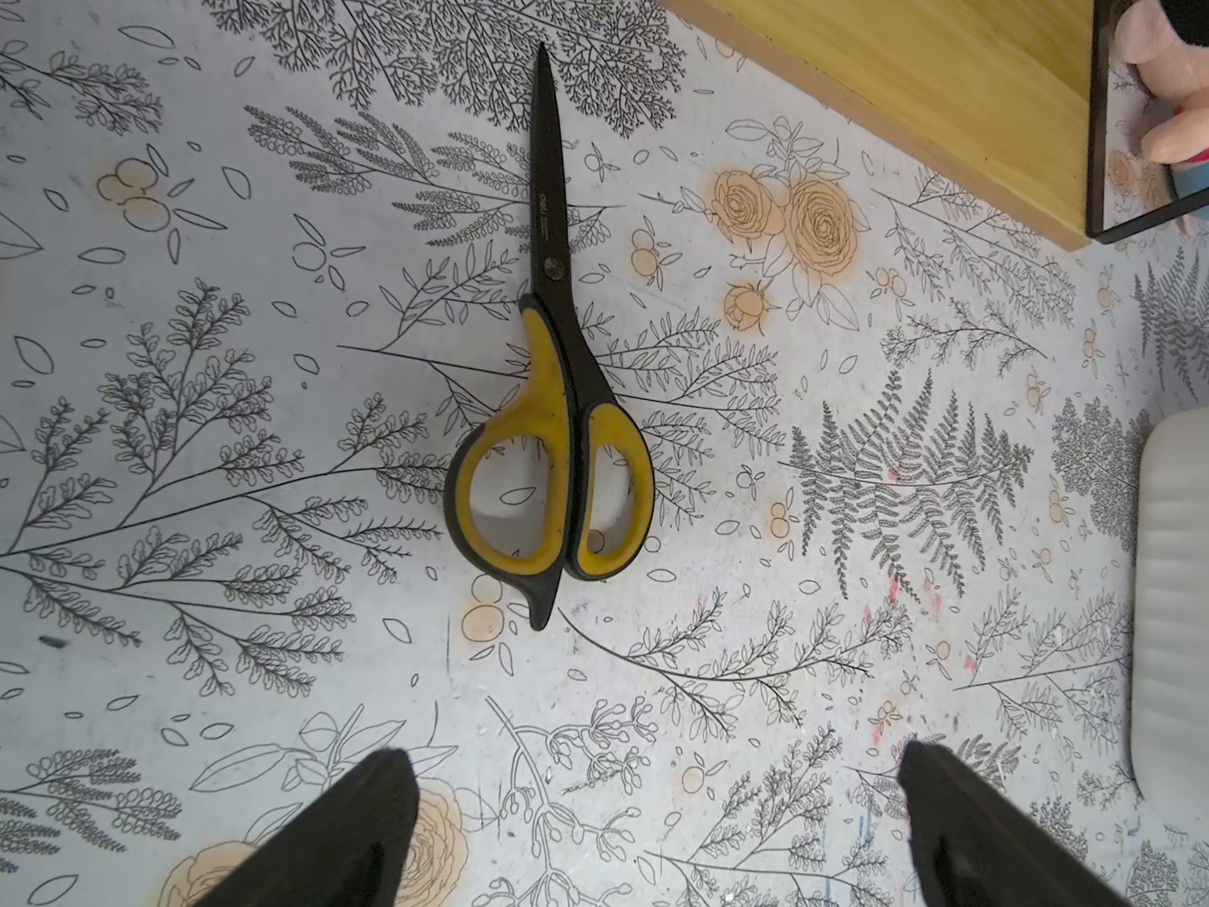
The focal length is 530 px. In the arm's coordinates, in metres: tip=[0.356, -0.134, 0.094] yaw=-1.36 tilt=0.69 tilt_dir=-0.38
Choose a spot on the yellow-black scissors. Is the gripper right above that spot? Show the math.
Yellow-black scissors: pixel (551, 356)
Going straight down, the gripper lands at: (540, 659)
Error right in the picture ≈ 0.000 m
Error up in the picture ≈ 0.089 m
Picture right, in the arm's axes = (cos(yaw), sin(yaw)) = (cos(-1.36), sin(-1.36)) = (0.209, -0.978)
Picture up, in the arm's axes = (-sin(yaw), cos(yaw)) = (0.978, 0.209)
Move = error right * picture right + error up * picture up = 0.000 * (0.209, -0.978) + 0.089 * (0.978, 0.209) = (0.087, 0.019) m
Target = tip + move = (0.356, -0.134) + (0.087, 0.019) = (0.443, -0.115) m
Distance to move = sqrt(0.087^2 + 0.019^2) = 0.089 m
Lined up (within 0.02 m)? 0.089 >= 0.02, so no
